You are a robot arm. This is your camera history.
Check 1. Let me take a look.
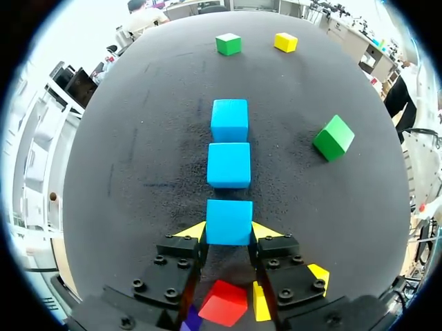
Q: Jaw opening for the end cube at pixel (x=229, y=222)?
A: Approx. 30mm.
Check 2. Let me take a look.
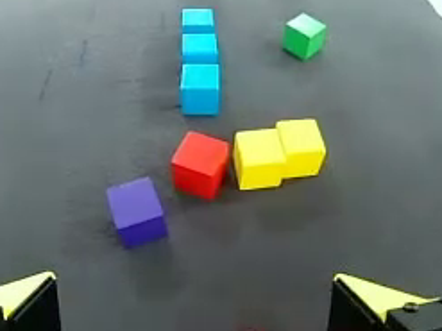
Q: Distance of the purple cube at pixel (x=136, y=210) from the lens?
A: Approx. 226mm.
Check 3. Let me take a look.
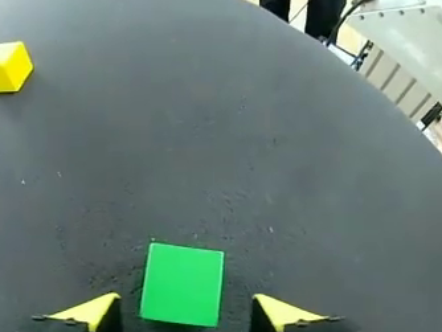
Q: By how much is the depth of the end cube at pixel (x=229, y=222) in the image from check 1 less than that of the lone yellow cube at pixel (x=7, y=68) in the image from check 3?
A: 72mm.
